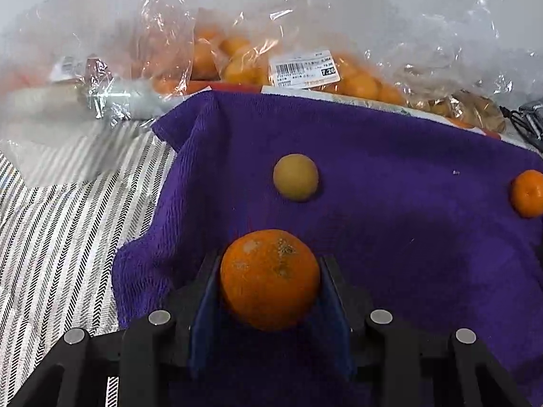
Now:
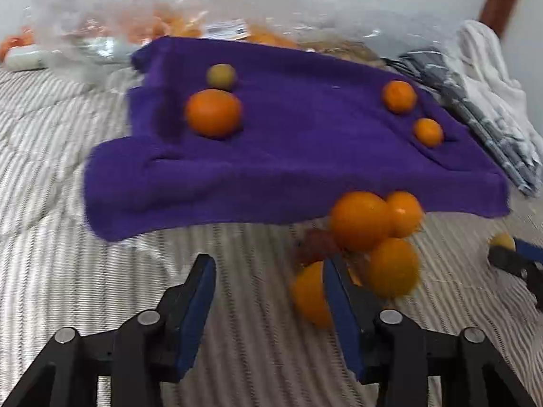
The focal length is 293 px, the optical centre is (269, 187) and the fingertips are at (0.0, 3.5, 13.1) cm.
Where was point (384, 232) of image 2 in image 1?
out of view
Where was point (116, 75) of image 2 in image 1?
[137, 147]
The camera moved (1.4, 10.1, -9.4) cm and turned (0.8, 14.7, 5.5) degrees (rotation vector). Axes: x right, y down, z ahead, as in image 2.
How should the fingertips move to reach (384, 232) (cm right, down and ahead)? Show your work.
Same point in image 1: out of view, so can't triangulate
Depth ≈ 16.4 cm
Right of the camera ≈ 6.9 cm
Down from the camera ≈ 2.7 cm
From the fingertips = (right, down, depth) − fingertips = (6.9, 2.7, 16.4) − (0.0, 3.5, 13.1) = (6.9, -0.8, 3.3) cm
Is that point where the fingertips would close? no
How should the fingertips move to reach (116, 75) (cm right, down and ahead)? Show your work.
Same point in image 1: (137, 147)
Lens distortion: too large to triangulate
Depth ≈ 26.2 cm
Right of the camera ≈ -16.1 cm
Down from the camera ≈ -11.8 cm
From the fingertips = (right, down, depth) − fingertips = (-16.1, -11.8, 26.2) − (0.0, 3.5, 13.1) = (-16.1, -15.3, 13.1) cm
Is that point where the fingertips would close? no
